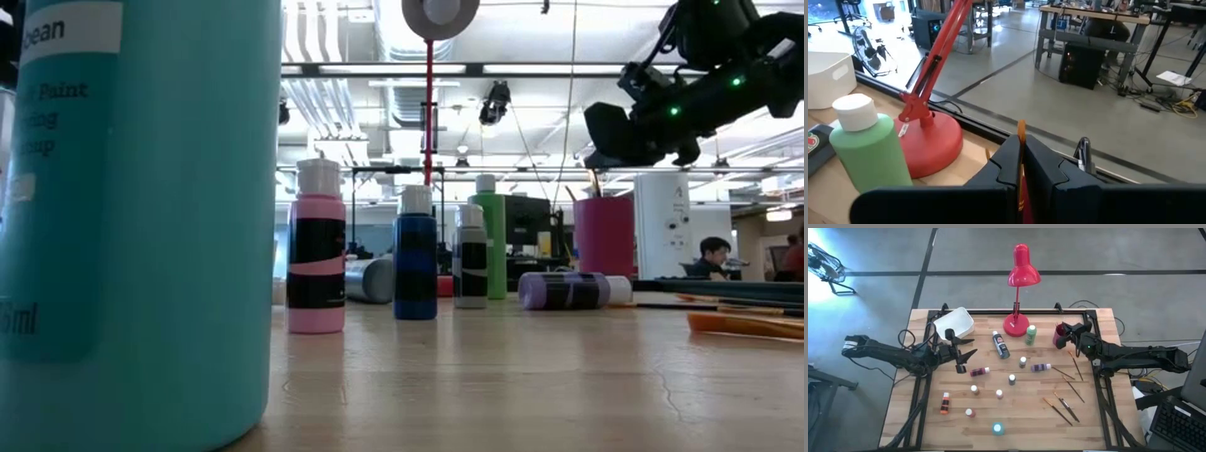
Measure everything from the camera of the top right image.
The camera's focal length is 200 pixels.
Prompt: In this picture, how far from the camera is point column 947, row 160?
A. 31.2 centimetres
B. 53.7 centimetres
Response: A

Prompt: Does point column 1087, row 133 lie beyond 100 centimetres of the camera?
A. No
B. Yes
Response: B

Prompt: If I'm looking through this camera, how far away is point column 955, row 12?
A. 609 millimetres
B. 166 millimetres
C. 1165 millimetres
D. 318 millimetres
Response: D

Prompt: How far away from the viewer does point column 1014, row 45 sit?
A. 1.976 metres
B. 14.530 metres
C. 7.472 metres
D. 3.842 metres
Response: D

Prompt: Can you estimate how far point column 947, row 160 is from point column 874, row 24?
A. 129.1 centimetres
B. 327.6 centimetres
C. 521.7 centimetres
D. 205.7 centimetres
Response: C

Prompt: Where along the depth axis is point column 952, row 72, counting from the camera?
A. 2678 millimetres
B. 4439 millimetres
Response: A

